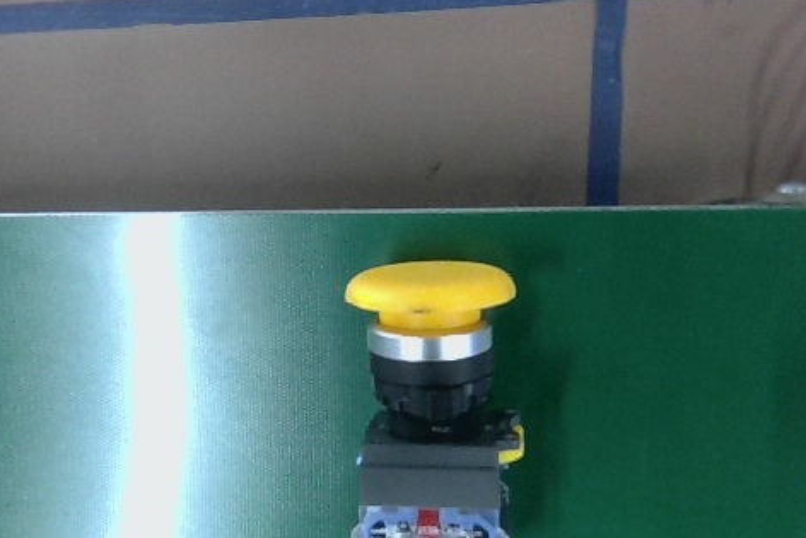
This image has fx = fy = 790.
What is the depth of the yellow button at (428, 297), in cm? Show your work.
Physical span: about 4.1 cm
Endpoints: (345, 297), (514, 297)
Apparent span = 514 - 345 = 169 px
Depth = focal length * physical span / apparent span = 790 * 4.1 / 169 = 19.2 cm
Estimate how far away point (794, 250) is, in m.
0.190
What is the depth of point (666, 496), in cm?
20.5
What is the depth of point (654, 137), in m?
0.258
